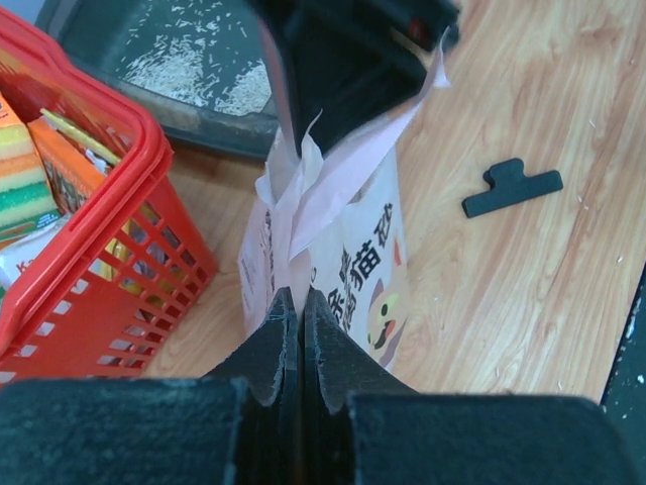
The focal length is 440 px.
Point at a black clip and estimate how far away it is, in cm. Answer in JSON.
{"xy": [516, 187], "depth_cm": 43.8}
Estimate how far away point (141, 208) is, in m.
0.275
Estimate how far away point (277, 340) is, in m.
0.097
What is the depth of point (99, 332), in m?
0.311
